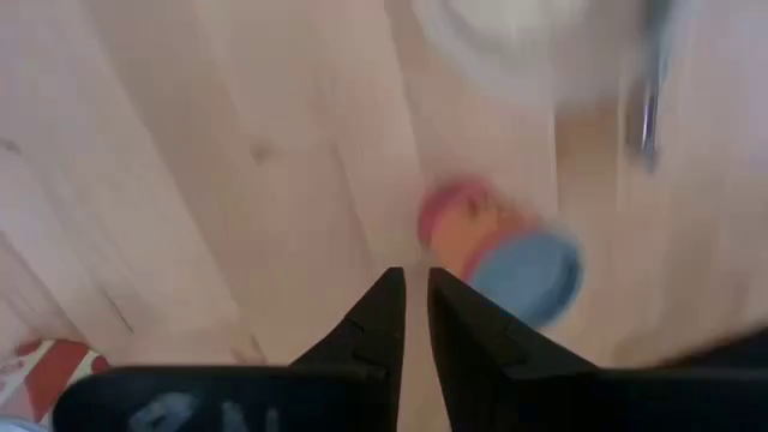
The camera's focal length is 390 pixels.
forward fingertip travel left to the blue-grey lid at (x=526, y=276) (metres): 0.08
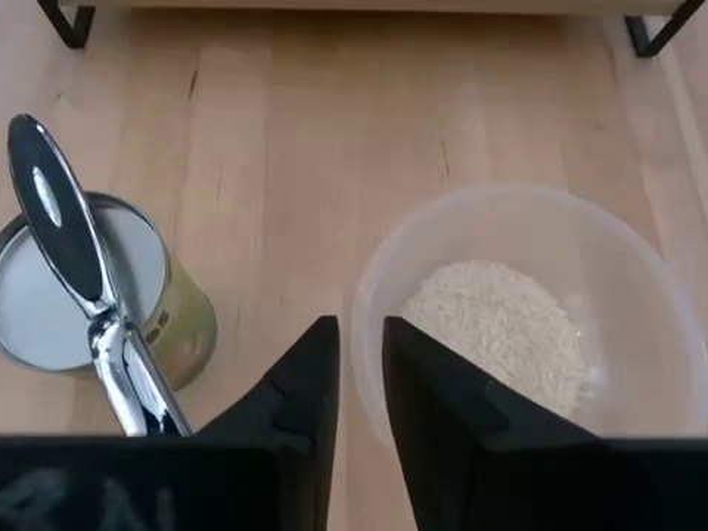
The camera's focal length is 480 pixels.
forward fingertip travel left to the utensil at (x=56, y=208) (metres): 0.06
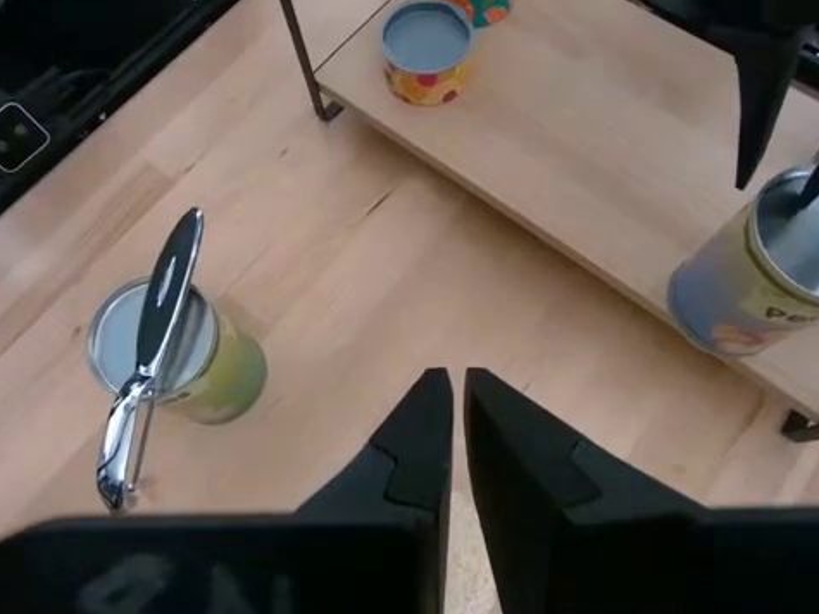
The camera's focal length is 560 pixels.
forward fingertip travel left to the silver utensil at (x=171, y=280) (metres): 0.17
